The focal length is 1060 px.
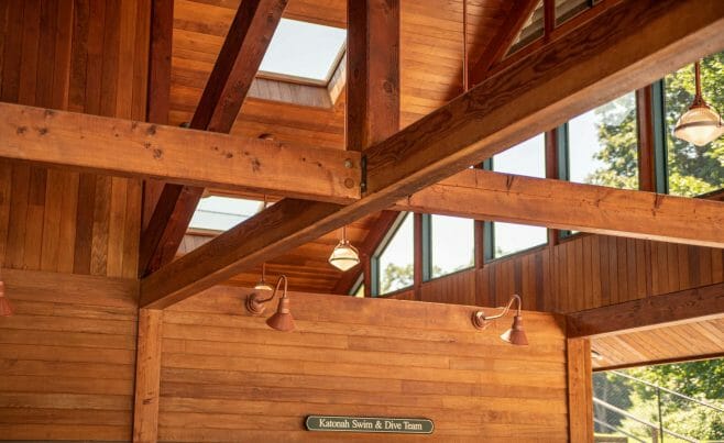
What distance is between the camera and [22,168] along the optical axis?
841cm

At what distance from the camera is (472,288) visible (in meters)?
12.1

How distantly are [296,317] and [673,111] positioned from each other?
12.7 feet

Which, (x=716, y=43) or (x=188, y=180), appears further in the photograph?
(x=188, y=180)

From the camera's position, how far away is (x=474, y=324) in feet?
32.7

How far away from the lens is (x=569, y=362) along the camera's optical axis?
1037 cm

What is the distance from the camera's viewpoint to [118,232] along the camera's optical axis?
8.66 meters

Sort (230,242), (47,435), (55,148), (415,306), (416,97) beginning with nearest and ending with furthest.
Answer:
(55,148) → (230,242) → (47,435) → (415,306) → (416,97)

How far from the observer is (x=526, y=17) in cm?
1159

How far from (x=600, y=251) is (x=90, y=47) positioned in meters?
5.02

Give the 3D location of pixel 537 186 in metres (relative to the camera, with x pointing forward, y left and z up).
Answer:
(5.55, -0.92, 0.18)

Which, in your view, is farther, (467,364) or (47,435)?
(467,364)

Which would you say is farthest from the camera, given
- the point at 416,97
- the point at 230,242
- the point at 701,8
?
the point at 416,97

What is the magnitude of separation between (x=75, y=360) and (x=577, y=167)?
17.6ft

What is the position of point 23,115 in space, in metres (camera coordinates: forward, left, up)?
(4.46, 1.42, 0.44)

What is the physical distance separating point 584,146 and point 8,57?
18.4 feet

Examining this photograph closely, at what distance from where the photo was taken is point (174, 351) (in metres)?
8.75

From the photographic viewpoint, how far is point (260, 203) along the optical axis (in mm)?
13430

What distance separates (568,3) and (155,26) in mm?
4406

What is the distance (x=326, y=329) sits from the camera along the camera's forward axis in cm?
935

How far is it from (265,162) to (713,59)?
5.73 m

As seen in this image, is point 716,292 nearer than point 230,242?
No

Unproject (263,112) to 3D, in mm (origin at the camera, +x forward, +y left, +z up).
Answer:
(12172, 1132, 1252)
